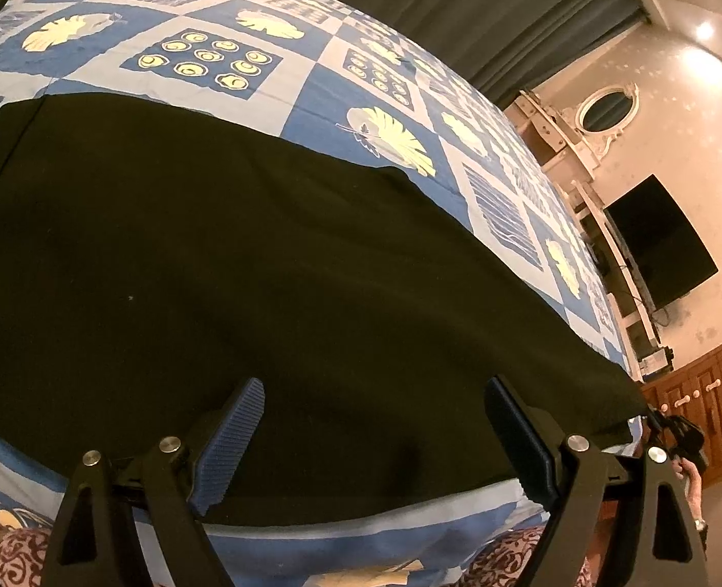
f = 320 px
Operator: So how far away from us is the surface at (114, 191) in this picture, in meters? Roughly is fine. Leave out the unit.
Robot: 0.11
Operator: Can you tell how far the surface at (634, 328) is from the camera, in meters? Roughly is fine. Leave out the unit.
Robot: 1.25
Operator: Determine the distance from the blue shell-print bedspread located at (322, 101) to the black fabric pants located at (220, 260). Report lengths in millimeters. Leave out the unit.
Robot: 257
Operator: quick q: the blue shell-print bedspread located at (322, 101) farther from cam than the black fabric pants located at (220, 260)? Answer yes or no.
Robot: Yes
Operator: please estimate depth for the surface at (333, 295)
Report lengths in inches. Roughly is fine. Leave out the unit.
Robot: 6
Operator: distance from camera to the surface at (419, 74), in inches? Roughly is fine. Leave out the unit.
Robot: 27
